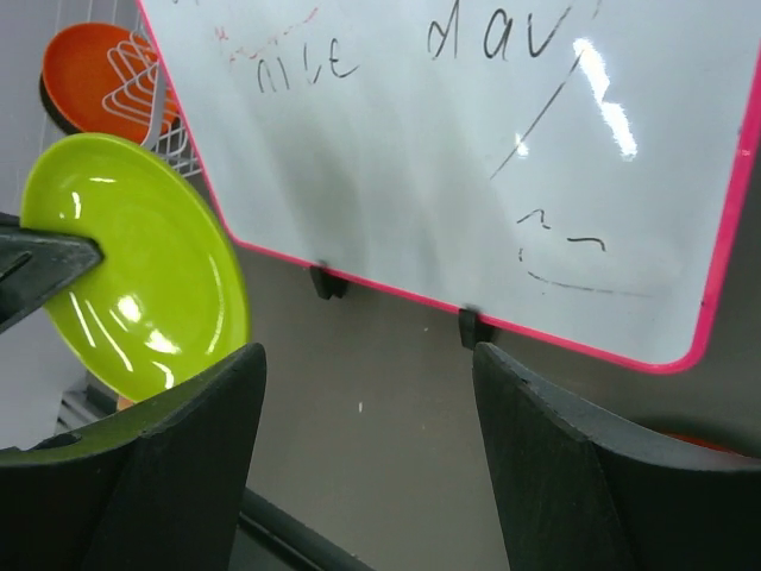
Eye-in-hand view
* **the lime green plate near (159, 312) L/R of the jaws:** left
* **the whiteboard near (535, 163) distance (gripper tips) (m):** 0.13
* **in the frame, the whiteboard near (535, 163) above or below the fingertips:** above
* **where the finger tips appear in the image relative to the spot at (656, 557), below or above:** above
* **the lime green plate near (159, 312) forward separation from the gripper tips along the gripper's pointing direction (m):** 0.07
